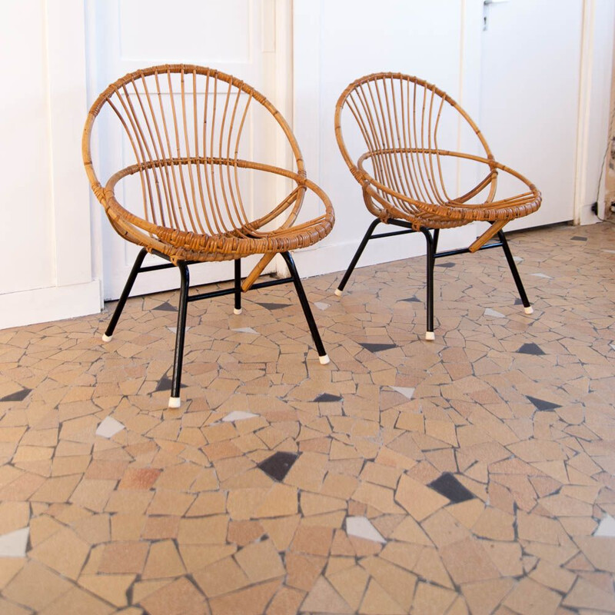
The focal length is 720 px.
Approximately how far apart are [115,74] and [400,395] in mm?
1447

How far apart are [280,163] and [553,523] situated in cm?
184

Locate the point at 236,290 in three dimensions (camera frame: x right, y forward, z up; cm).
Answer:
(-20, 199, 5)

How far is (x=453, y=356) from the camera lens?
6.96ft

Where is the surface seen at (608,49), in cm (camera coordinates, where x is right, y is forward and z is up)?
(164, 391, 141)

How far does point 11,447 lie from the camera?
1574 mm

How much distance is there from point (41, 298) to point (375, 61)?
1.65 m

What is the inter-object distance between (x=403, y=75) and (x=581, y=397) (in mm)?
1345

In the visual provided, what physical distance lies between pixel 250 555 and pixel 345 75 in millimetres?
2173

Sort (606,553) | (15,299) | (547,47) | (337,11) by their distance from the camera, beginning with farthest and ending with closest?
(547,47)
(337,11)
(15,299)
(606,553)

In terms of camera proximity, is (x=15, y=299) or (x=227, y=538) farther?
(x=15, y=299)

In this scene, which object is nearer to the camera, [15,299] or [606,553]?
[606,553]

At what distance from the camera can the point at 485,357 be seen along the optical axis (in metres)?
2.11

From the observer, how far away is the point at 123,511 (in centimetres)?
134

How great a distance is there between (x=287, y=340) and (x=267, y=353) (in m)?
0.12

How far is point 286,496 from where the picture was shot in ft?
4.57

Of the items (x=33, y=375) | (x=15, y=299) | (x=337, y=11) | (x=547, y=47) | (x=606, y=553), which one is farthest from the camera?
(x=547, y=47)

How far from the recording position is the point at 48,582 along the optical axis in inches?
45.4

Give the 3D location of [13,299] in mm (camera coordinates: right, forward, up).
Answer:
(-943, 2299, 26)

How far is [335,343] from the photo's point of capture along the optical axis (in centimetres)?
222

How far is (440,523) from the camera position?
132cm

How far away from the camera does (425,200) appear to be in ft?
8.79

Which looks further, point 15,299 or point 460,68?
point 460,68
